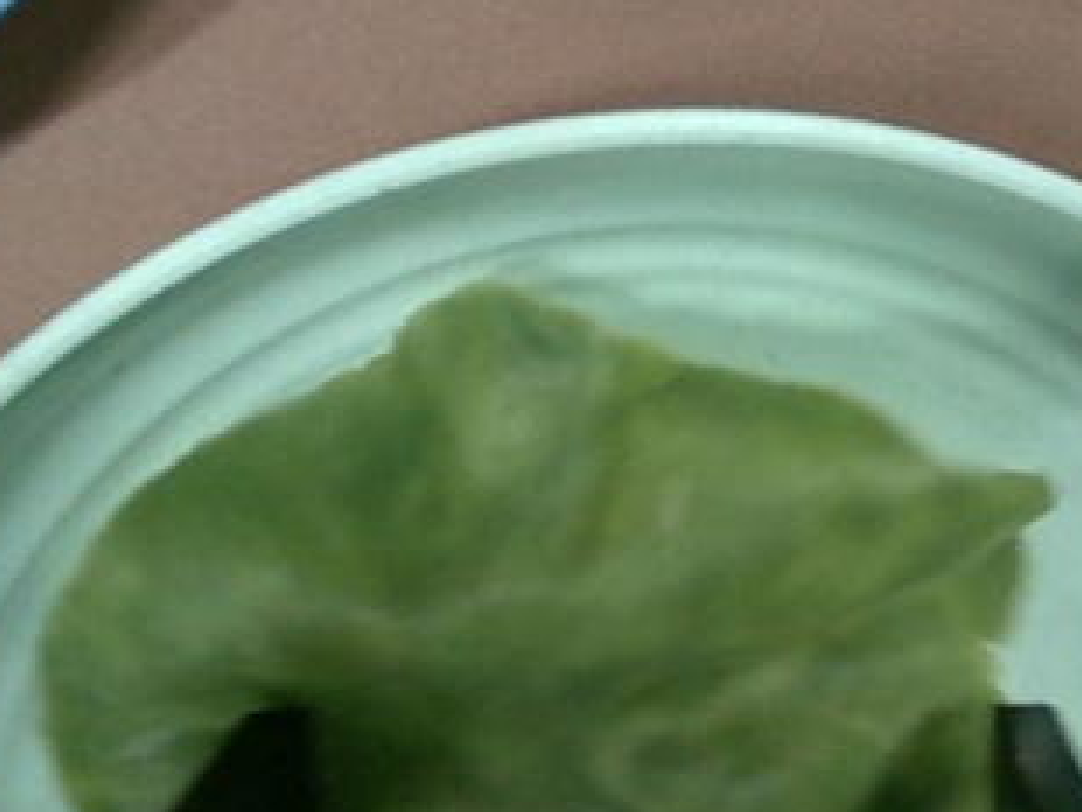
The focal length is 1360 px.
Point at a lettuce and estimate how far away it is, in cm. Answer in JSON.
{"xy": [632, 624], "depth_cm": 13.5}
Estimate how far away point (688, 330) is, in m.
0.150
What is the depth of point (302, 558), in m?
0.133
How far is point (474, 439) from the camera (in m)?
0.133
